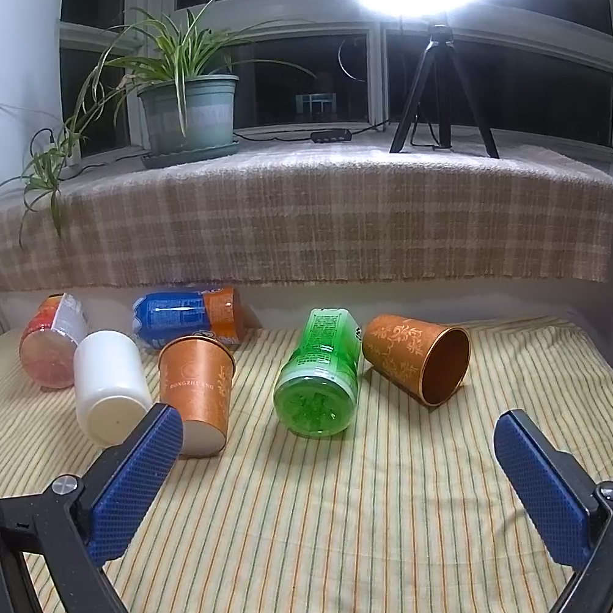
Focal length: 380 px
- A list of the two items meant to run from left to right was accidentally written right to left. Which item heads that mistaken list, the green bottle located at (x=317, y=386) or the orange paper cup located at (x=422, y=356)?
Options: the orange paper cup | the green bottle
- the orange paper cup
- If paper is unrolled rightward across the image from beyond both, which of the green bottle located at (x=317, y=386) or the white cup located at (x=113, y=400) vanishes under it second?
Options: the white cup | the green bottle
- the green bottle
- For a grab at the centre of this view, which way should the robot correct to get the white cup located at (x=113, y=400), left or right?
Options: left | right
- left
